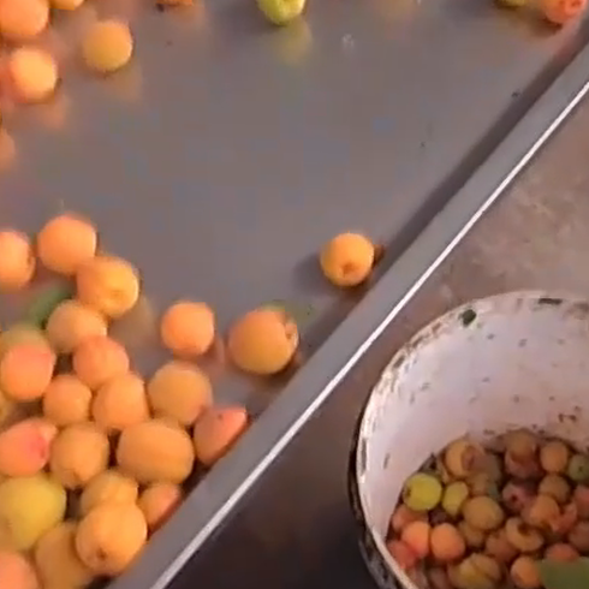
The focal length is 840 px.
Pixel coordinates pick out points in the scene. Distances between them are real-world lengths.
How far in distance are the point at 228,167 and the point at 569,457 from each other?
46.2 cm

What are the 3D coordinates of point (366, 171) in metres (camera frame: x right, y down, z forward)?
(0.064, -0.104, 0.744)

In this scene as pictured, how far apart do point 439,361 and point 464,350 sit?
0.095 ft

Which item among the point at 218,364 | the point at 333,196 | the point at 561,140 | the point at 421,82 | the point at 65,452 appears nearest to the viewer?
the point at 65,452

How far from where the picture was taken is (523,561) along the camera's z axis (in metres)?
0.815

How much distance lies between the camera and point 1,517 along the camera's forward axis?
0.549m

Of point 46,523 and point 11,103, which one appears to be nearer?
point 46,523

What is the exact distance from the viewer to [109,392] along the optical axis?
60.3 centimetres

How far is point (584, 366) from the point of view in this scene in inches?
29.99

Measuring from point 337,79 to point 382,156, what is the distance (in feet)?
0.330

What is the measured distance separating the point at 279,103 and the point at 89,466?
1.252ft

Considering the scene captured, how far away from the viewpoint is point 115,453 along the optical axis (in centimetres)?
58.8

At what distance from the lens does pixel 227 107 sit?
2.640 feet

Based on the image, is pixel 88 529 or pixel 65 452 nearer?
pixel 88 529

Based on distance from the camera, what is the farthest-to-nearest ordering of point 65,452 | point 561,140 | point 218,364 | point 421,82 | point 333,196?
point 561,140 → point 421,82 → point 333,196 → point 218,364 → point 65,452

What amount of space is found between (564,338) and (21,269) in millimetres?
461

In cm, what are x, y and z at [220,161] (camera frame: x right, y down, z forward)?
(-6.2, -11.3, 77.6)

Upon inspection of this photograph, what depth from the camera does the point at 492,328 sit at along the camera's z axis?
2.409 ft

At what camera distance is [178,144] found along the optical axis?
0.787 meters

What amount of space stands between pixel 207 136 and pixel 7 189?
172 mm

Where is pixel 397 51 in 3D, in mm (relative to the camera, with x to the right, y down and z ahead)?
(100, -226, 825)

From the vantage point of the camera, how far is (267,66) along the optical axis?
824 mm

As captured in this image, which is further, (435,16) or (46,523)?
(435,16)
